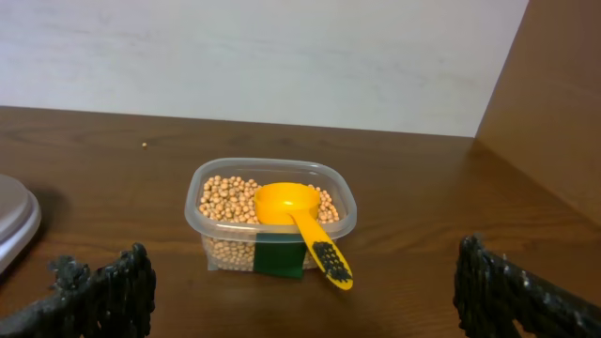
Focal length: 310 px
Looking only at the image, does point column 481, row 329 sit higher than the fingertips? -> No.
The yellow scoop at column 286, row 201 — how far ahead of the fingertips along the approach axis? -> Roughly 7.5 in.
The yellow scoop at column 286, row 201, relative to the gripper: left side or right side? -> Left for the yellow scoop at column 286, row 201.
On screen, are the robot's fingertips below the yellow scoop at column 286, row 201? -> Yes.
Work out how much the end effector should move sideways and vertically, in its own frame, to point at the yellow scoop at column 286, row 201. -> Move 0.5 in left and 3.4 in down.
